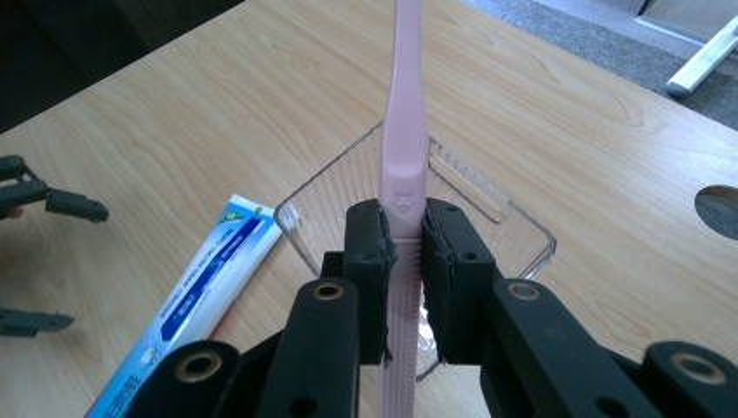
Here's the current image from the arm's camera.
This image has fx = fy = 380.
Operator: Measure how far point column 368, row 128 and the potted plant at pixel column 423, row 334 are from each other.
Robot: not visible
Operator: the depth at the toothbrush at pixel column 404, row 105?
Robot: 97 mm
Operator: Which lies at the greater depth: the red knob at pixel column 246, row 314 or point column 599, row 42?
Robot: no red knob visible
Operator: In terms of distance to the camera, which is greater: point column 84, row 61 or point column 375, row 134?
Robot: point column 84, row 61
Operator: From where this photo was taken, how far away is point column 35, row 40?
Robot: 1026 mm
